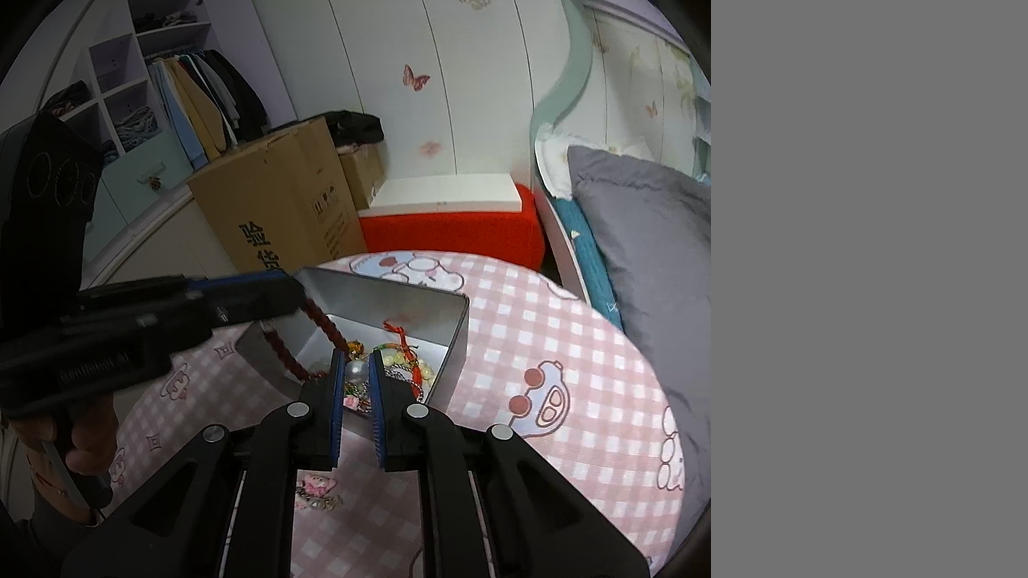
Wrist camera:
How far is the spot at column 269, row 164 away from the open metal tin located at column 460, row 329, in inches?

26 inches

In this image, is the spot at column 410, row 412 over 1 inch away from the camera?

Yep

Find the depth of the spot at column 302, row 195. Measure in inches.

29 inches

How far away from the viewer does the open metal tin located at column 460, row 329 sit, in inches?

6 inches

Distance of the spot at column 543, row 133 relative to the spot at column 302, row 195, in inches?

40 inches

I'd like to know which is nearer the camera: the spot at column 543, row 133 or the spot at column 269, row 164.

The spot at column 269, row 164

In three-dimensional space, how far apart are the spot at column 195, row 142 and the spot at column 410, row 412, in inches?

45 inches

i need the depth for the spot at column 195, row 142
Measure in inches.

32 inches

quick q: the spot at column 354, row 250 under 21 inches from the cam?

Nope

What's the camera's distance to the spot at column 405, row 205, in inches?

41 inches

